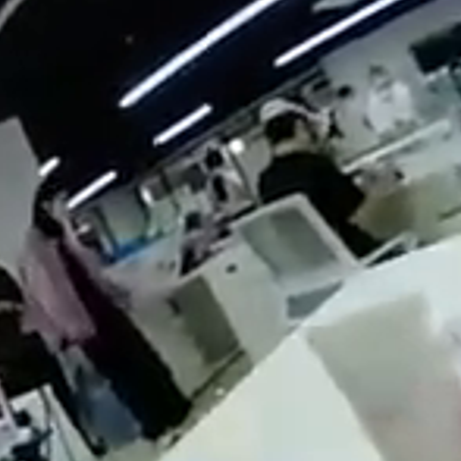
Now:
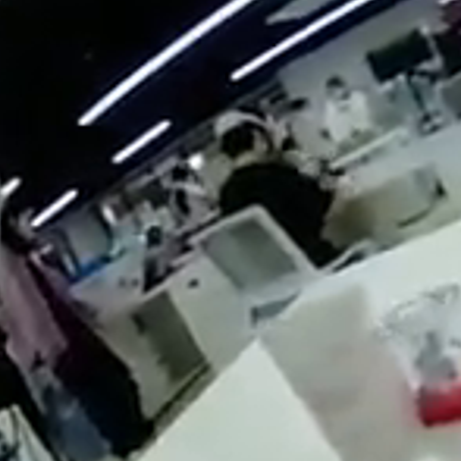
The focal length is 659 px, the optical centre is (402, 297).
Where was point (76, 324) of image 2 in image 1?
[108, 307]
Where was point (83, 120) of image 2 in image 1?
[123, 103]
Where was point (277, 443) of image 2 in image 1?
[315, 441]
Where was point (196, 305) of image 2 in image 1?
[233, 291]
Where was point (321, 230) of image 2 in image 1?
[361, 221]
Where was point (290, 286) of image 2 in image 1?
[329, 276]
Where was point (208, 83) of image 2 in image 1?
[250, 68]
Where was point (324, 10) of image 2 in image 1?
[369, 0]
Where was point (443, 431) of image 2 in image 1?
out of view
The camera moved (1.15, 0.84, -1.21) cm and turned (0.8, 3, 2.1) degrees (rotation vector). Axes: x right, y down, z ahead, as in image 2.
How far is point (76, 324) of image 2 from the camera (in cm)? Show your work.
Same point in image 1: (108, 307)
Lens distortion: too large to triangulate
Depth ≈ 323.0 cm
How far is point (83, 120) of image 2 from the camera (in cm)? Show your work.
Same point in image 1: (123, 103)
Lens distortion: too large to triangulate
Depth ≈ 464.0 cm
